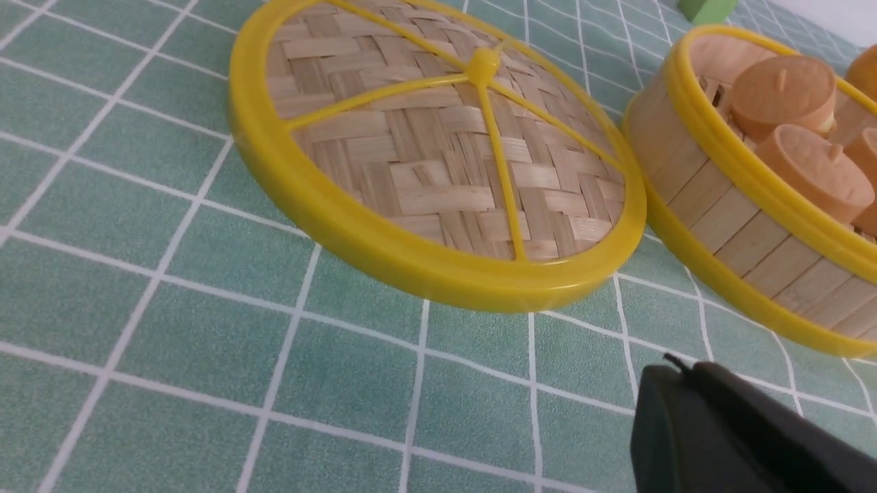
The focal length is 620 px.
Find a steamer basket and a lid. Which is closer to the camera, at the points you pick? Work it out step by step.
Steamer basket: at (786, 261), depth ~ 30.3 cm
Lid: at (784, 90), depth ~ 39.0 cm
Comparison: 30.3 < 39.0
Closer: steamer basket
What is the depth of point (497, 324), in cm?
25.2
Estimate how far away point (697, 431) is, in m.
0.092
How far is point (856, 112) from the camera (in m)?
0.434
